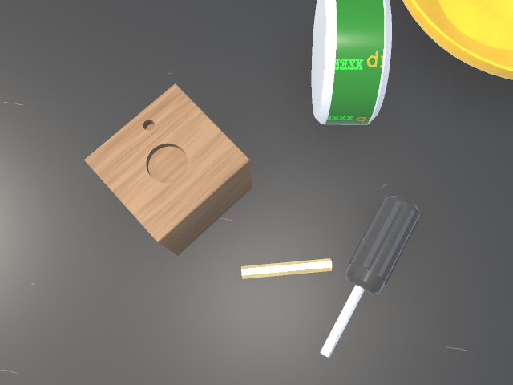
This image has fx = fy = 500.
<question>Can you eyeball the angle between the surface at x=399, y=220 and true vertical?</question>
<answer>82 deg</answer>
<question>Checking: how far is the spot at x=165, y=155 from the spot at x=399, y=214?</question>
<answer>143 mm</answer>
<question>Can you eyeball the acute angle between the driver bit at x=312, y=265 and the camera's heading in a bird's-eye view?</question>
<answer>87 deg</answer>
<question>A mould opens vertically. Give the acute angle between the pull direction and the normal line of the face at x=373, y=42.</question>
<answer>21 deg</answer>
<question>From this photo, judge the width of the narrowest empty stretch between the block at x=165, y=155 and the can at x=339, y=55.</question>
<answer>53 mm</answer>
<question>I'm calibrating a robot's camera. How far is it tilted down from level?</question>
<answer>77 deg</answer>
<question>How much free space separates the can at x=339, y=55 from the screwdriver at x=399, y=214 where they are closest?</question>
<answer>47 mm</answer>
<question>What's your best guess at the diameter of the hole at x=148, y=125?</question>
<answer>6 mm</answer>
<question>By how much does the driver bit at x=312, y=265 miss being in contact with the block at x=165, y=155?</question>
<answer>33 mm</answer>
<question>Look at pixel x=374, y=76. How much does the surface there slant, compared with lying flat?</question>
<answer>43 deg</answer>
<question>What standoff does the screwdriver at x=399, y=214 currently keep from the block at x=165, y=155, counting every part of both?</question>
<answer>76 mm</answer>
